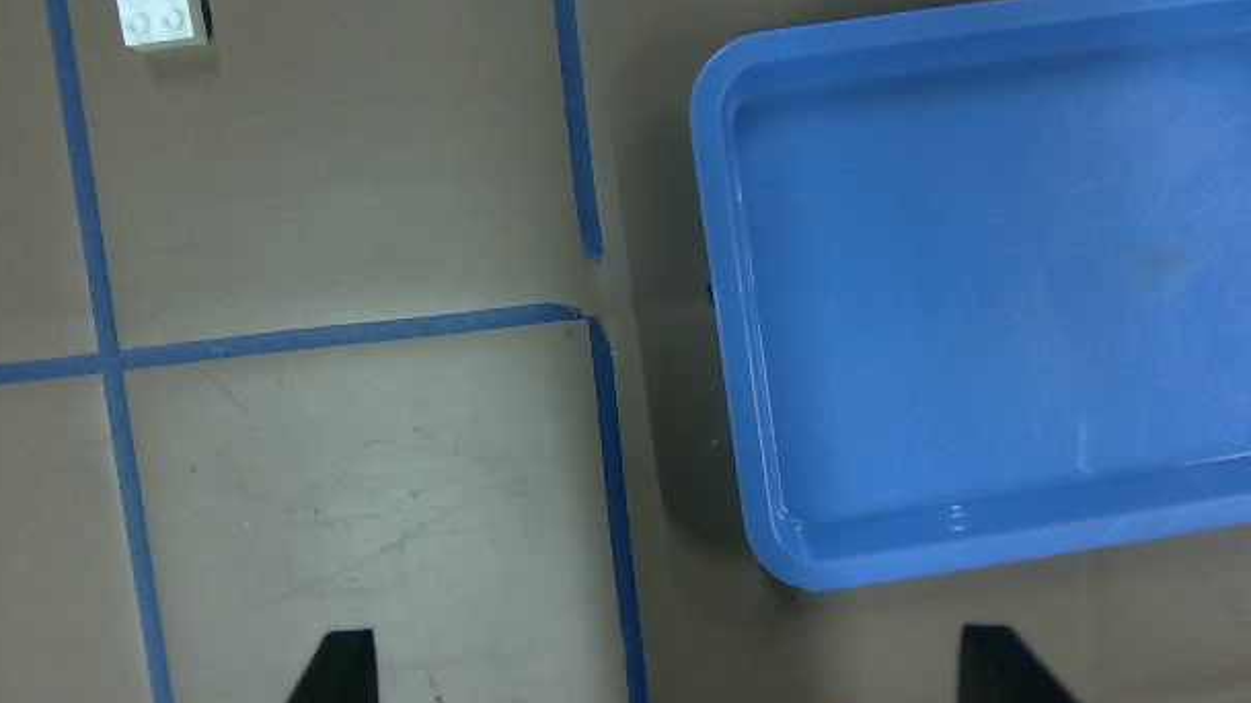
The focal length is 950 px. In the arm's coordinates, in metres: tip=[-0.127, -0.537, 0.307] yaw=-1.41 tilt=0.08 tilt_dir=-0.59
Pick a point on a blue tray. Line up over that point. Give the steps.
Blue tray: at (978, 208)
Where the gripper would land: (596, 374)
Error right in the image ≈ 0.195 m
Error up in the image ≈ 0.079 m
Image right, in the arm's axes = (cos(yaw), sin(yaw)) = (cos(-1.41), sin(-1.41)) = (0.160, -0.987)
Image up, in the arm's axes = (-sin(yaw), cos(yaw)) = (0.987, 0.160)
Move = error right × image right + error up × image up = 0.195 × (0.160, -0.987) + 0.079 × (0.987, 0.160) = (0.109, -0.180) m
New position = tip + move = (-0.127, -0.537) + (0.109, -0.180) = (-0.018, -0.717) m
Length of the move = √(0.109² + (-0.180)²) = 0.210 m
Lined up to begin with (within 0.02 m)? 0.210 ≥ 0.02, so no
